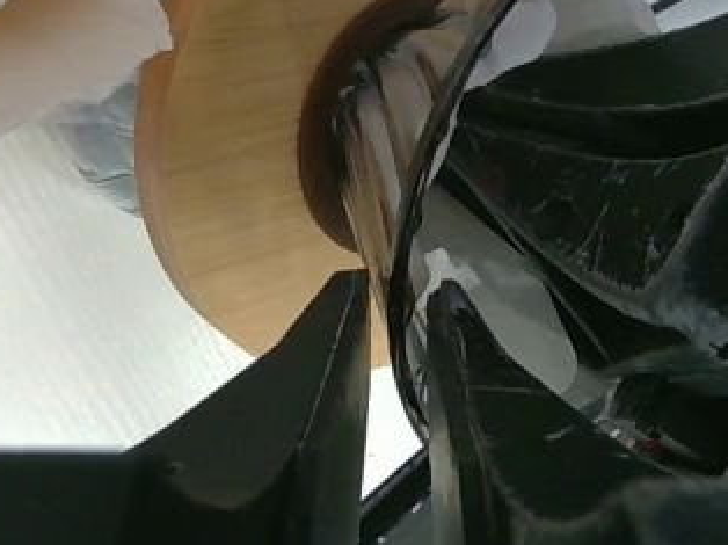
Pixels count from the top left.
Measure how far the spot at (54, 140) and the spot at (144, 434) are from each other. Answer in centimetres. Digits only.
11.3
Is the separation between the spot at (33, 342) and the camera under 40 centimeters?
Yep
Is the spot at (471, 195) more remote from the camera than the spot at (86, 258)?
Nope
